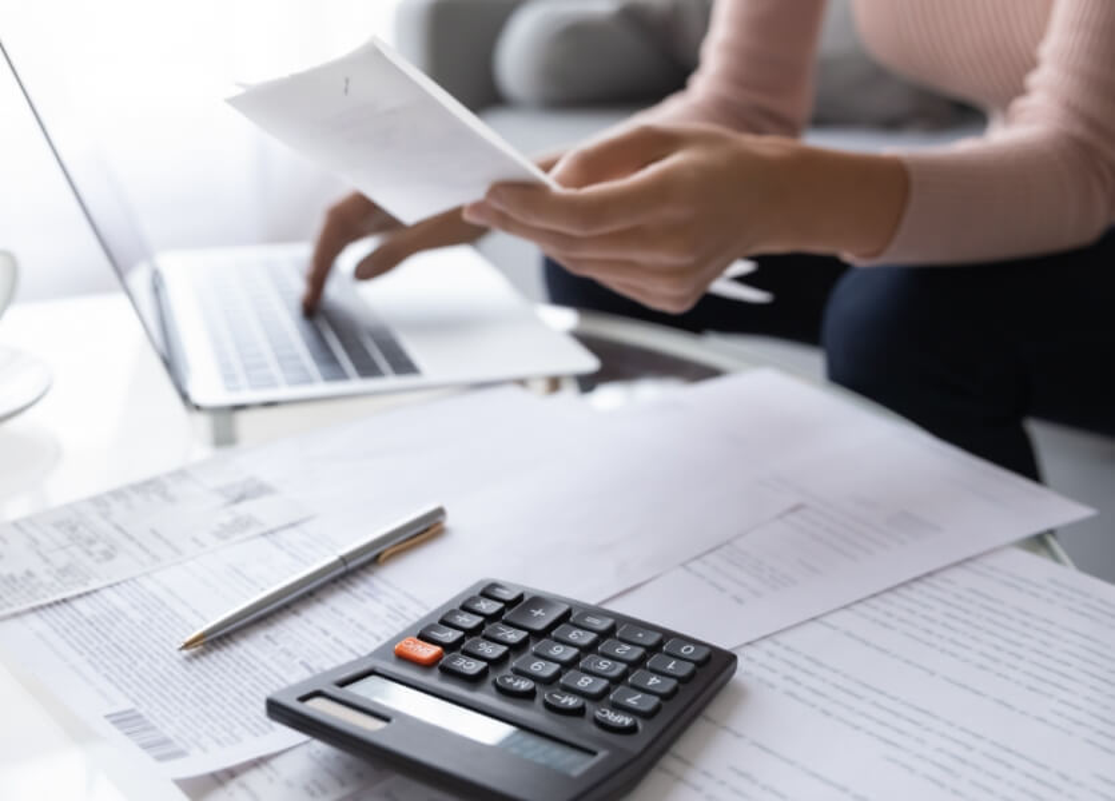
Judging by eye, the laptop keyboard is 96.0 centimeters from the camera.
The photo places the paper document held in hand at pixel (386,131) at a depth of 76.5 centimeters.
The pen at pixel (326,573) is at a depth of 71.5 centimeters.
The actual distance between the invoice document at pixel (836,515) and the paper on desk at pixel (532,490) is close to 14.0 centimeters.
